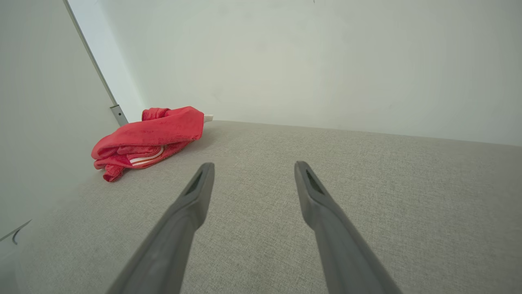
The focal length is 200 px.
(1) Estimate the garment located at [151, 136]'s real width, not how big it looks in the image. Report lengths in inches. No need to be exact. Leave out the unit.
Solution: 3
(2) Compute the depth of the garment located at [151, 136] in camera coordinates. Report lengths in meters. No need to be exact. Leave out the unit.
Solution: 0.36
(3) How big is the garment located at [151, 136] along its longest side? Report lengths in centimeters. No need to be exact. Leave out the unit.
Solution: 24
